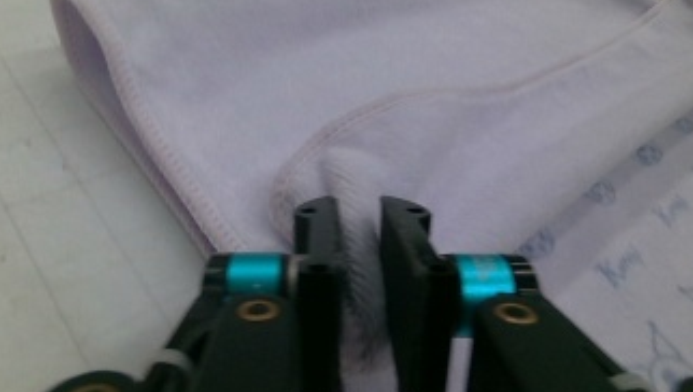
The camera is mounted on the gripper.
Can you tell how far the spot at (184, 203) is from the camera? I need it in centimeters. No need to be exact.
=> Approximately 12cm
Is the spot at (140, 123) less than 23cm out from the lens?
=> Yes
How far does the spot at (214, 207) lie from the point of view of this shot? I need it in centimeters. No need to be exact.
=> Approximately 12cm
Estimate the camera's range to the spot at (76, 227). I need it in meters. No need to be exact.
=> Approximately 0.12m
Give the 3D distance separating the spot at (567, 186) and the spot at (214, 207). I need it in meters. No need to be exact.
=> Approximately 0.13m
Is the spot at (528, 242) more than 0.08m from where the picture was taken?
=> Yes
